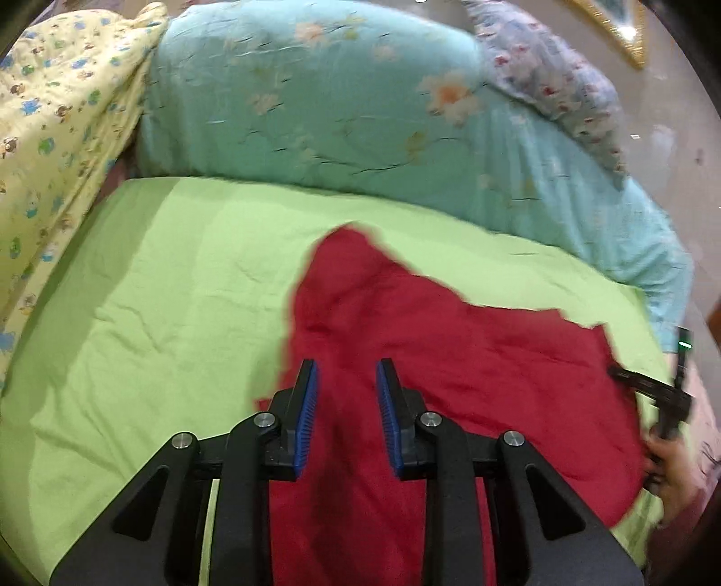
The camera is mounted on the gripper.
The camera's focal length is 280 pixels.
1. Report the depth value at the teal floral quilt at (338, 99). In centimeters, please. Tell me briefly.
About 35.6 centimetres.
2. Is the spot at (120, 357) or is the spot at (547, 183) the farther one from the camera? Tell me briefly.
the spot at (547, 183)
3. Could you estimate how far the spot at (239, 108) is from the camera (centimeters)? Tell me briefly.
The depth is 35.8 centimetres.
4. what depth is the spot at (173, 200) at
In centimeters, please. Tell me briefly.
Its depth is about 38.8 centimetres.
5. Distance from camera: which is greater, the spot at (488, 247) or the spot at (429, 434)? Tell me briefly.
The spot at (488, 247) sits farther back.
6. Is the spot at (203, 428) less than 9 centimetres from the camera?
no
7. Distance of the spot at (239, 108) relative to the teal floral quilt at (338, 99) (centimeters)? Tell me briefly.
approx 16.5 centimetres
